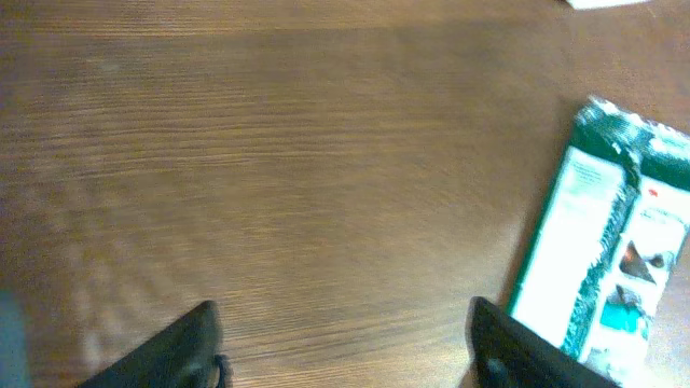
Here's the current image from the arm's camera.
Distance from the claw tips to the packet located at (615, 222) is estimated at 12.9 inches.
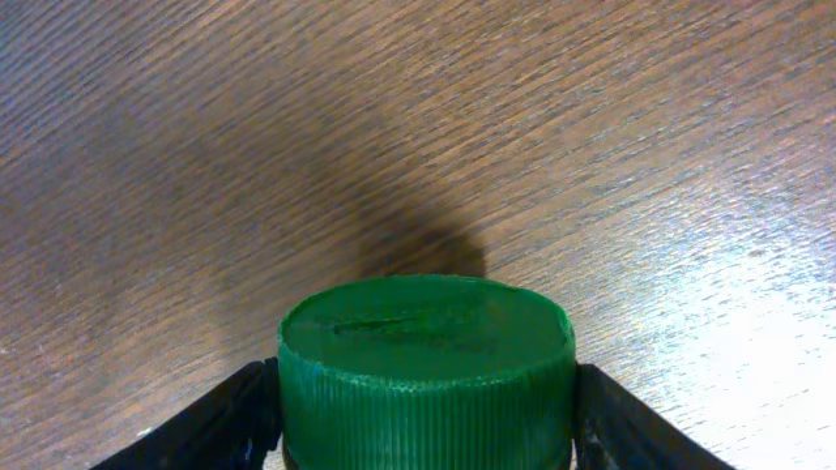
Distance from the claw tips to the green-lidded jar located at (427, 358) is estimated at 0.9 inches.
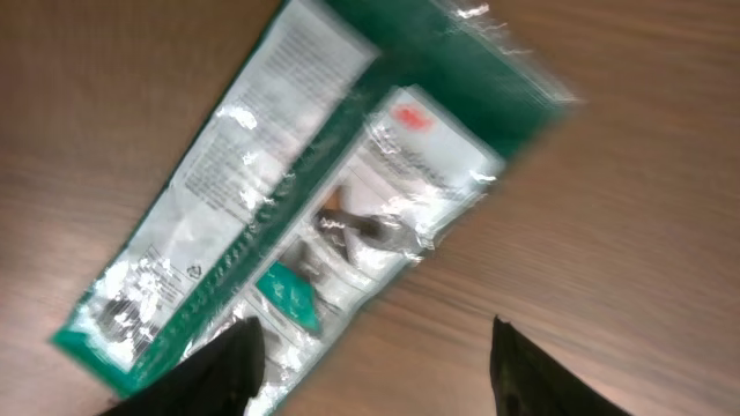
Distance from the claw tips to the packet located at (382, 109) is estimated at 5.0 inches.
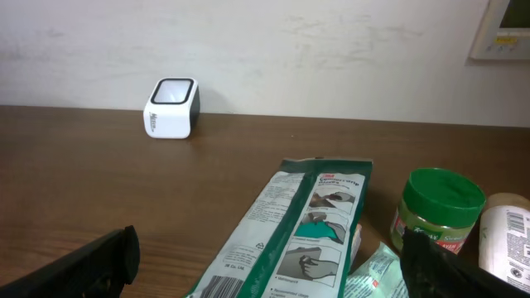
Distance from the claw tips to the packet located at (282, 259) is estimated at 6.9 inches.
